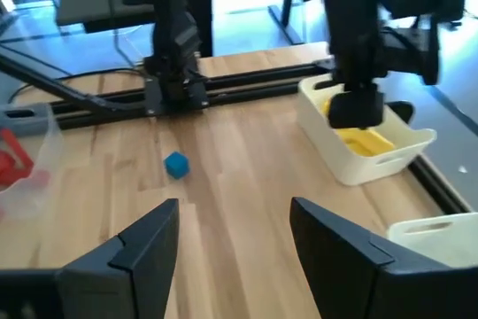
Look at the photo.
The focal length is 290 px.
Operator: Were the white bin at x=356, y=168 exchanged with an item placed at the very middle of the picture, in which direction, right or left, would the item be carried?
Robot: right
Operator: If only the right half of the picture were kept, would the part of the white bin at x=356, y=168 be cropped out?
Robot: no
